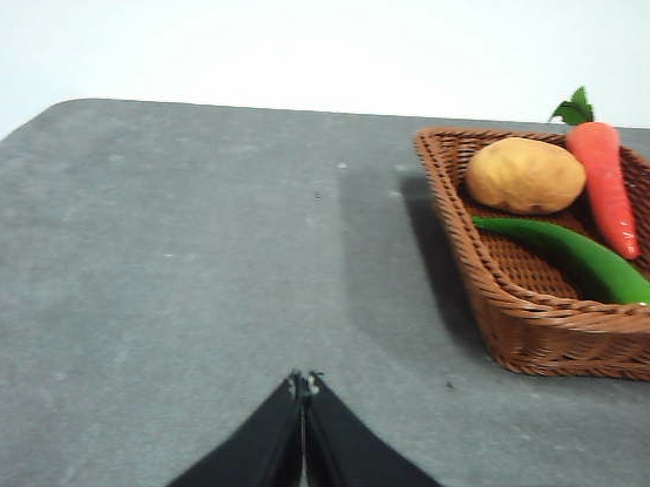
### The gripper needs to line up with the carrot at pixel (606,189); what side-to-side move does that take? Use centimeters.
Right by 24.1 cm

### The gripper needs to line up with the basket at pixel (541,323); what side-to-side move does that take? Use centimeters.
Right by 11.4 cm

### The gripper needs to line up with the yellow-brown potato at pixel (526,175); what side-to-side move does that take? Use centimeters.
Right by 17.9 cm

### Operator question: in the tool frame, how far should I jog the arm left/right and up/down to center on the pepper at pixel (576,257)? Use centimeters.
Right by 18.3 cm, then down by 3.8 cm

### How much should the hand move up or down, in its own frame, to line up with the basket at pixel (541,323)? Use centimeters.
Down by 3.6 cm

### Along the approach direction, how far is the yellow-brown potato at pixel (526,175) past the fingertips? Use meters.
0.318 m

